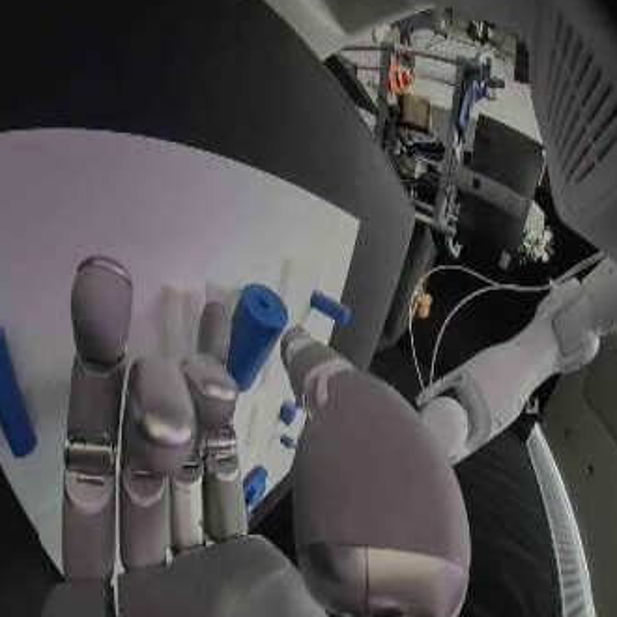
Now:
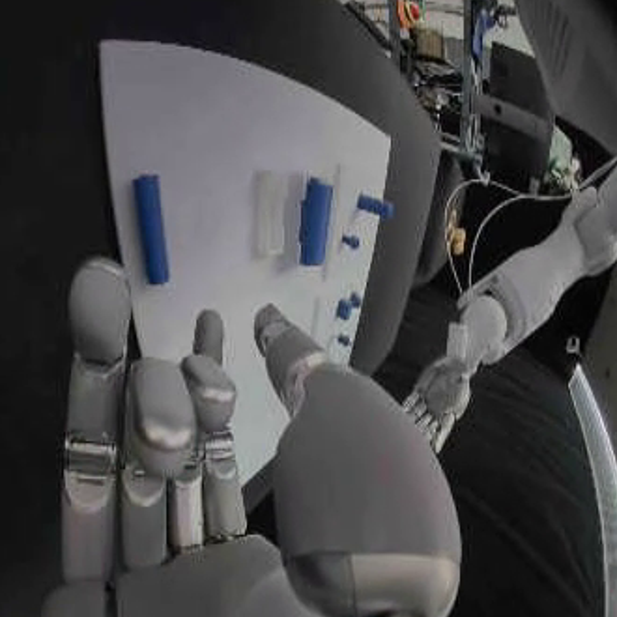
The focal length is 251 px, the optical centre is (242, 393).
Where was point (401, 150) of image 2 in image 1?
[368, 237]
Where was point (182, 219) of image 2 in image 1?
[53, 367]
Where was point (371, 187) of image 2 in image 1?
[327, 284]
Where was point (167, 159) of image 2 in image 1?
[25, 296]
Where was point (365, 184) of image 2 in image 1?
[321, 280]
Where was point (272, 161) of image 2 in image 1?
[185, 272]
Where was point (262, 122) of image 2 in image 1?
[172, 221]
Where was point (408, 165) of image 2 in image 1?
[376, 247]
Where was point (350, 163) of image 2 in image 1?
[303, 257]
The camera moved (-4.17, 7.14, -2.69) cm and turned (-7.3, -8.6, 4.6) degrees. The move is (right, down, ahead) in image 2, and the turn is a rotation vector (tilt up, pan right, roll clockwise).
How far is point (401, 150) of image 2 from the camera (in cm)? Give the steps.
Match in image 1: (368, 237)
Lens distortion: too large to triangulate
Estimated depth: about 29.7 cm
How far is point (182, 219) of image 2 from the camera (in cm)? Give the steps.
Match in image 1: (53, 367)
Lens distortion: too large to triangulate
Estimated depth: about 14.4 cm
